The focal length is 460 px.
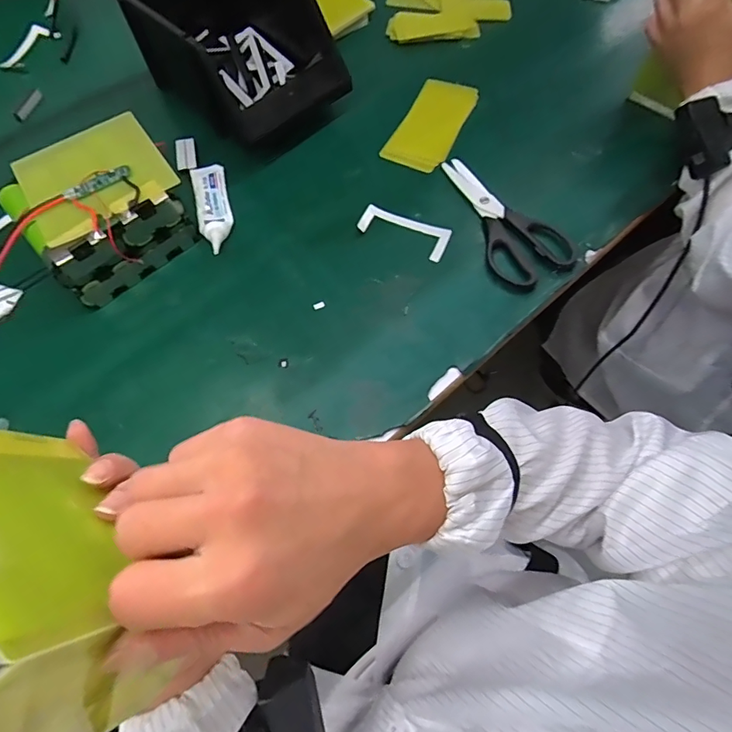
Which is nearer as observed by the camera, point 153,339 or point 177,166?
point 153,339

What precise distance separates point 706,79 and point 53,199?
0.666 meters

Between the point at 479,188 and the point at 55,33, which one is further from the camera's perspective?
the point at 55,33

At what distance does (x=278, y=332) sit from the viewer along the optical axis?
0.458m

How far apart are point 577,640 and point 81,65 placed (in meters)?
0.862

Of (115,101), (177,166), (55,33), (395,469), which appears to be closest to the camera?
(395,469)

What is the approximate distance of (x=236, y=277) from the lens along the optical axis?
1.579ft

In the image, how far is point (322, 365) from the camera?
44.2cm

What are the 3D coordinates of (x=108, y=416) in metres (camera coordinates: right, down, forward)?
(-0.236, 0.047, 0.427)

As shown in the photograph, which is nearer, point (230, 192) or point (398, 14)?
point (230, 192)

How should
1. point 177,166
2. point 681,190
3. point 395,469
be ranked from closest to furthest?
point 395,469
point 681,190
point 177,166

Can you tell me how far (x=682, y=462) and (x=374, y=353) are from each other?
0.258 meters

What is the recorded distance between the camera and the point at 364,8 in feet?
2.074

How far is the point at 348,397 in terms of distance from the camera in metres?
0.428

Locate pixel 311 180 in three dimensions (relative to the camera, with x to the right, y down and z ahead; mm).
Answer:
(-63, -213, 532)

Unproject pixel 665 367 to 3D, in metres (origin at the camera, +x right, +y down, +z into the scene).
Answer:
(0.409, 0.002, 0.634)

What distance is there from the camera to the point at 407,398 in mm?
426

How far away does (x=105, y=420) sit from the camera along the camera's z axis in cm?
42.5

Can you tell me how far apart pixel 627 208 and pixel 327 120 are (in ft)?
1.259

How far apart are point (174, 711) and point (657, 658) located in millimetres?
262

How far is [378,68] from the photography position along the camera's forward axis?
2.359 feet

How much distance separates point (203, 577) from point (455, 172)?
496 mm

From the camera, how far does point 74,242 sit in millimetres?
427
